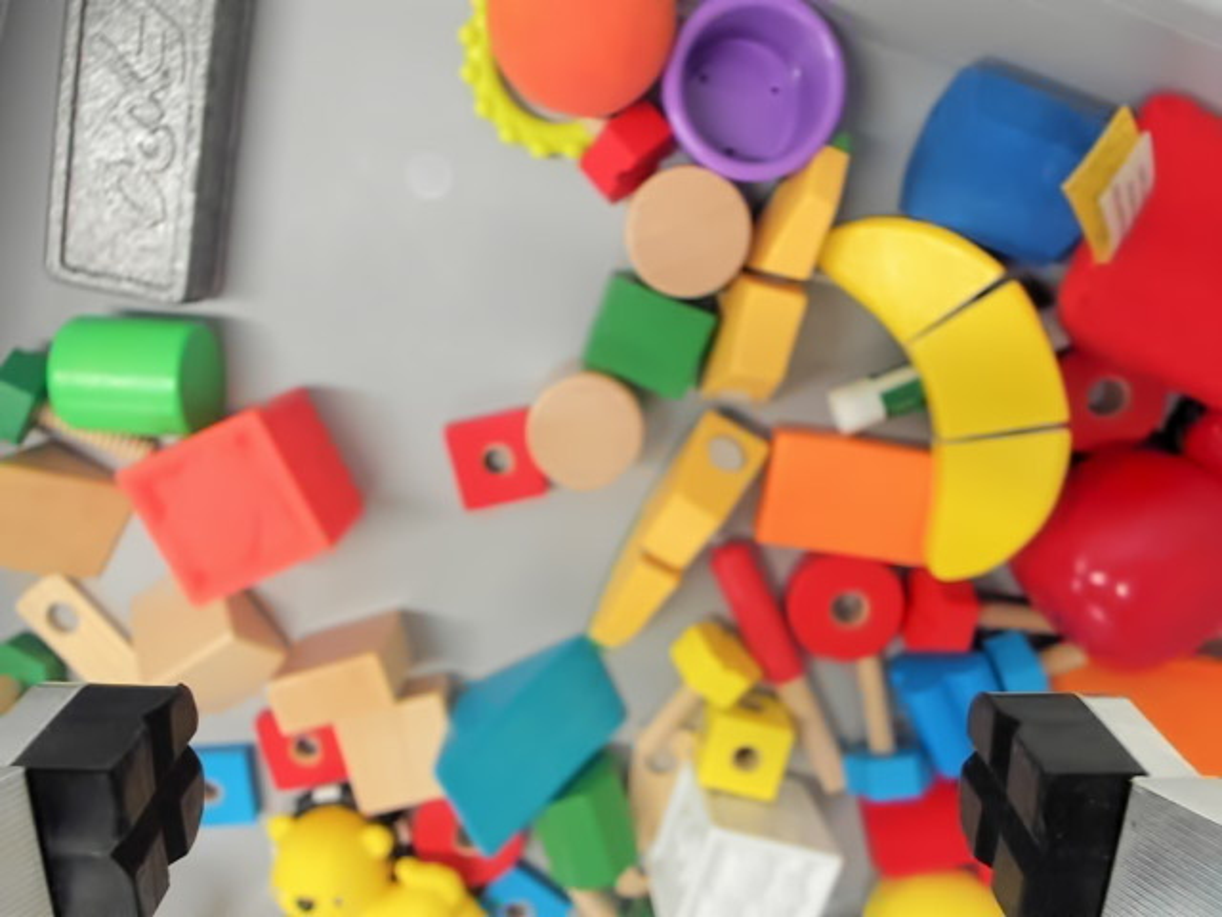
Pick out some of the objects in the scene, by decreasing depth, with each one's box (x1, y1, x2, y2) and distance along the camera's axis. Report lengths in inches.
- red cube block: [256, 711, 348, 791]; 16.2 in
- orange rectangular block: [334, 676, 449, 816]; 15.7 in
- yellow bear figurine: [267, 806, 395, 917]; 15.5 in
- teal wooden block: [435, 636, 626, 854]; 14.9 in
- orange rectangular block: [130, 579, 288, 714]; 14.9 in
- orange rectangular block: [0, 443, 132, 577]; 14.7 in
- orange rectangular block: [756, 428, 932, 565]; 14.7 in
- orange rectangular block: [267, 611, 412, 734]; 14.4 in
- purple toy cup: [663, 0, 846, 181]; 13.9 in
- teal wooden block: [584, 275, 716, 399]; 13.7 in
- round wooden disc: [527, 373, 643, 491]; 13.6 in
- yellow curved block: [926, 430, 1071, 581]; 13.5 in
- yellow curved block: [819, 216, 1004, 342]; 13.4 in
- red cube block: [116, 390, 363, 604]; 13.4 in
- green cylinder block: [48, 315, 225, 436]; 13.4 in
- yellow curved block: [907, 281, 1069, 439]; 13.2 in
- round wooden disc: [626, 166, 752, 298]; 12.9 in
- red cube block: [580, 101, 674, 203]; 12.9 in

